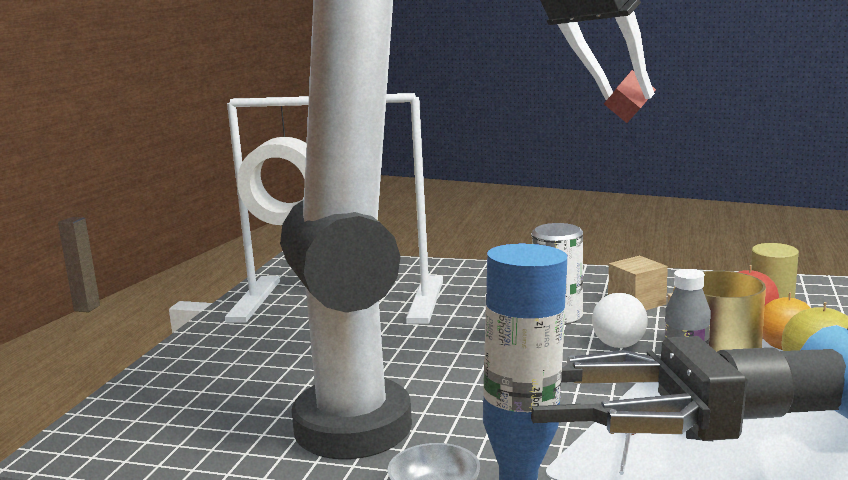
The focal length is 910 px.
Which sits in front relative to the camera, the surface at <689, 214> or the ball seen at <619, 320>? The ball seen at <619, 320>.
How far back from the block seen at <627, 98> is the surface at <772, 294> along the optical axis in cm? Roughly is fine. About 18 centimetres.
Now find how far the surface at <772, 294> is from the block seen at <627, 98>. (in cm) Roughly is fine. About 36 centimetres.
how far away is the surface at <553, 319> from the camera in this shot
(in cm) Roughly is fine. About 67 centimetres.
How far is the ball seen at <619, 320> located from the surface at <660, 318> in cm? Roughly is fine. About 14 centimetres.
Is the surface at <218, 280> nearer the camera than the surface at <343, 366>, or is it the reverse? The surface at <343, 366>.
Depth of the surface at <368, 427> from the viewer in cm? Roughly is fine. About 89 centimetres.
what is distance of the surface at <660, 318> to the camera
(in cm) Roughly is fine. About 119 centimetres.
